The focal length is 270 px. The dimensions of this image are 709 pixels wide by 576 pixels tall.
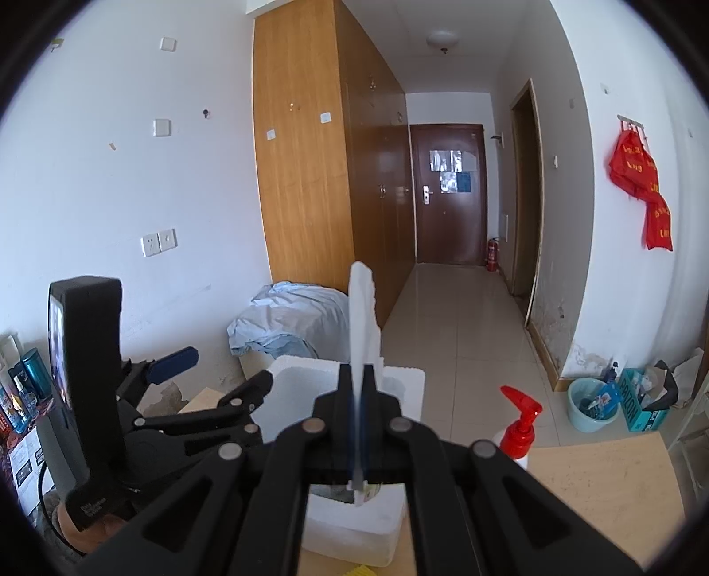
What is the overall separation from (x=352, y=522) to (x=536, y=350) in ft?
6.59

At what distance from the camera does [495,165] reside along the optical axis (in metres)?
2.92

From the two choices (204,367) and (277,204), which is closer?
(204,367)

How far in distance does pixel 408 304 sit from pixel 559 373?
5.129 feet

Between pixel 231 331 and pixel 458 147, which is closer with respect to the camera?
pixel 231 331

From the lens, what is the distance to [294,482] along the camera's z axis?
0.06 m

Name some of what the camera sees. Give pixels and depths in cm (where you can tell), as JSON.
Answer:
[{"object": "light wooden table", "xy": [598, 478]}, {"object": "red trigger", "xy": [525, 418], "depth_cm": 15.8}, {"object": "white paper towel", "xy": [363, 310], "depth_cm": 12.8}]

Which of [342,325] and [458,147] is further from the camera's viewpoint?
[458,147]

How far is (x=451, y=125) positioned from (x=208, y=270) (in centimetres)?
341.9

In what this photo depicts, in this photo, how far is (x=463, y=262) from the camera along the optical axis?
3581 mm

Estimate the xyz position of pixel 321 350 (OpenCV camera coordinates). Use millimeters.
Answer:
(-163, 235, 1274)

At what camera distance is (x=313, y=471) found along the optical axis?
68 mm

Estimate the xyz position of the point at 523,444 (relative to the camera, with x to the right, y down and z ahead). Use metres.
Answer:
(0.130, 0.111, 0.159)

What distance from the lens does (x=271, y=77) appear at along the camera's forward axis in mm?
1155

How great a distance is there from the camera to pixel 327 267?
1.55m

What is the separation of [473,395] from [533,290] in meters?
1.06

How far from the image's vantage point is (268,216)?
5.034 feet

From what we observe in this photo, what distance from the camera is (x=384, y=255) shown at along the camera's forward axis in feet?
6.90
